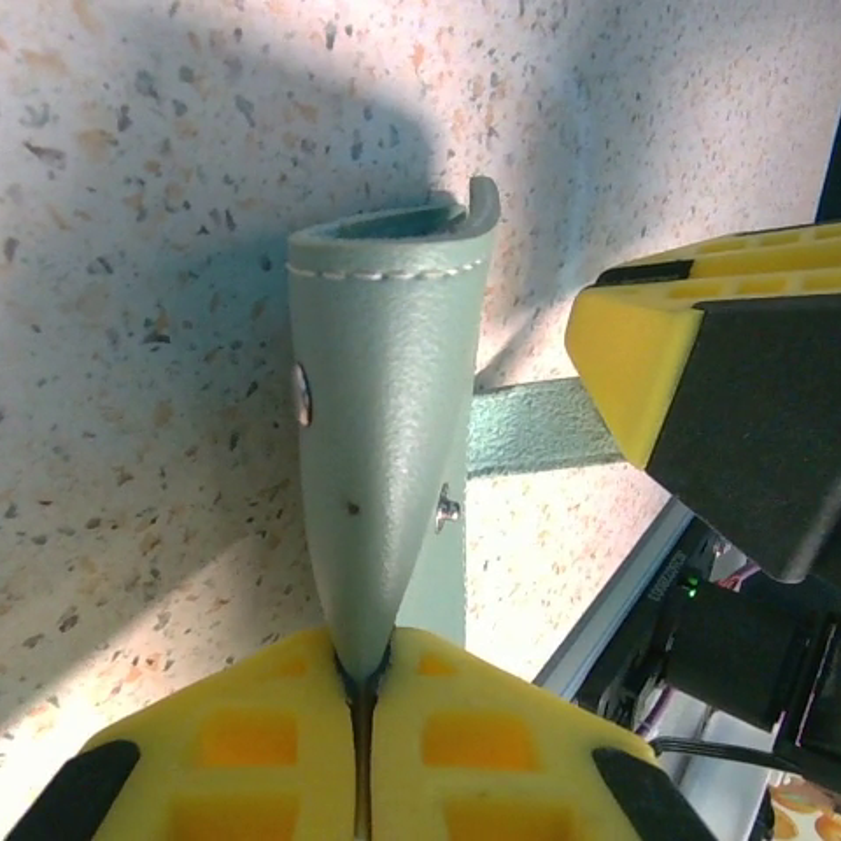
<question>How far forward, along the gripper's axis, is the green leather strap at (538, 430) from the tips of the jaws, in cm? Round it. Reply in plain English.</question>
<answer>The approach depth from the fingertips to the green leather strap at (538, 430) is about 7 centimetres.</answer>
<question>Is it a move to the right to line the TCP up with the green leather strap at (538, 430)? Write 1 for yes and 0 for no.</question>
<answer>1</answer>
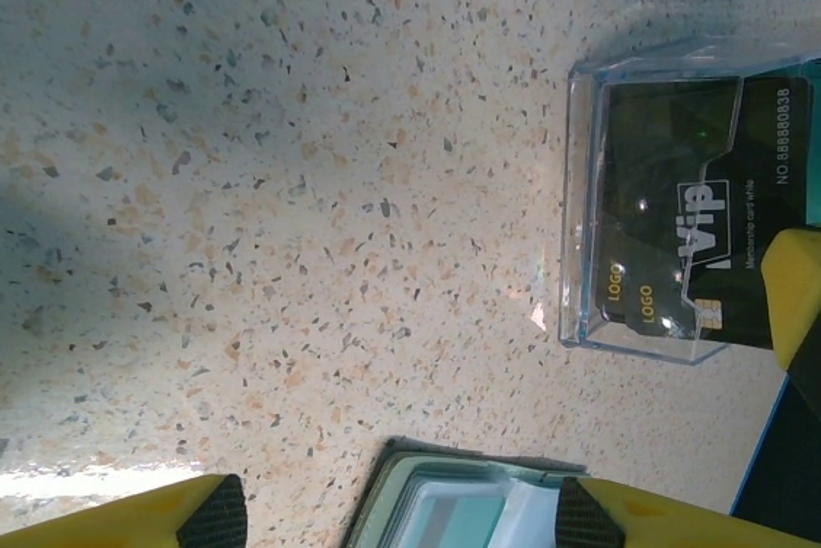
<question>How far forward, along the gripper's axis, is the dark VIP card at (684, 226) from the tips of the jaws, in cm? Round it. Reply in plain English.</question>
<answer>The approach depth from the fingertips to the dark VIP card at (684, 226) is about 11 centimetres.</answer>
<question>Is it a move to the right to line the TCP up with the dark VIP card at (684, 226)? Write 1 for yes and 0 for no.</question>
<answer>1</answer>
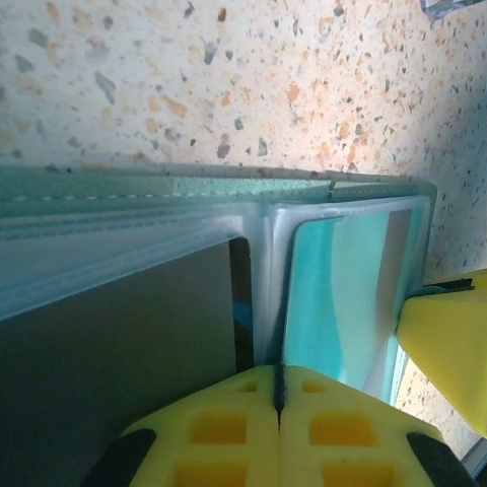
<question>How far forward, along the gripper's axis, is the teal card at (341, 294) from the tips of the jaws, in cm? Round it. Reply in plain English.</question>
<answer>The approach depth from the fingertips to the teal card at (341, 294) is about 2 centimetres.</answer>
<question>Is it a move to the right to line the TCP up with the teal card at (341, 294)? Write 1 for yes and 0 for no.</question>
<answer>1</answer>
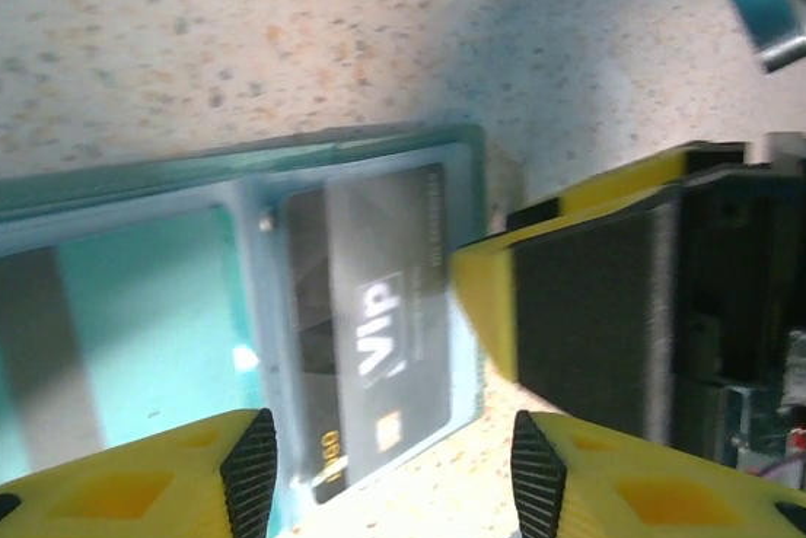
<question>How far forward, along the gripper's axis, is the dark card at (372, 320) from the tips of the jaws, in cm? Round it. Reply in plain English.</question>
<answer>The approach depth from the fingertips to the dark card at (372, 320) is about 6 centimetres.</answer>
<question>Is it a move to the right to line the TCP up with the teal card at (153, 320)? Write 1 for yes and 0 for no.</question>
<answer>0</answer>
